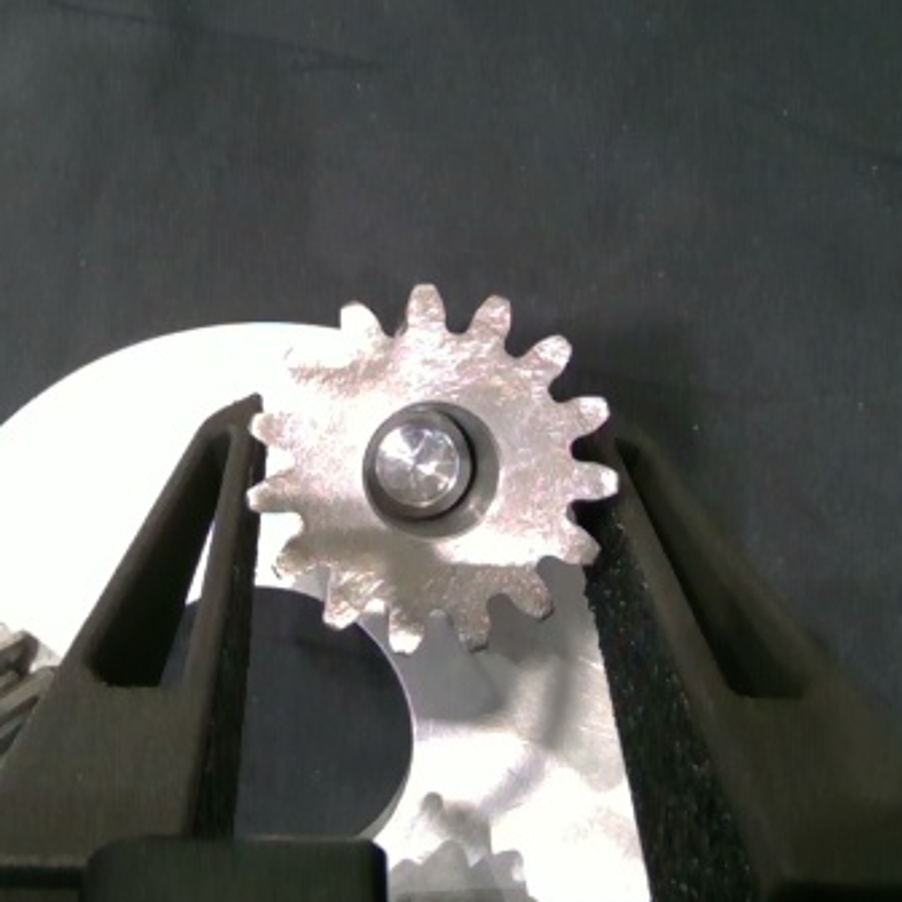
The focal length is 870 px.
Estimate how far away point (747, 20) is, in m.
0.144
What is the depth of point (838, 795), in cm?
6.9
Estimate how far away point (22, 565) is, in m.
0.158
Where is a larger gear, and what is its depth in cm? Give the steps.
Pixel: (414, 430)
Edge pixels: (327, 578), (564, 341)
Apparent size = sqrt((564 - 327)**2 + (578 - 341)**2) = 335 px
Real size ~ 3.8 cm
Distance from the camera = focal length * real size / apparent size = 870 * 3.8 / 335 = 9.9 cm
